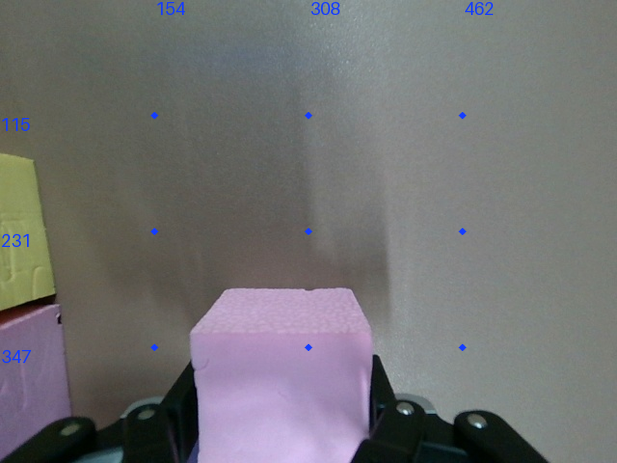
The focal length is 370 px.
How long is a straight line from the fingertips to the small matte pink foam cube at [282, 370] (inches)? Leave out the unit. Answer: 2
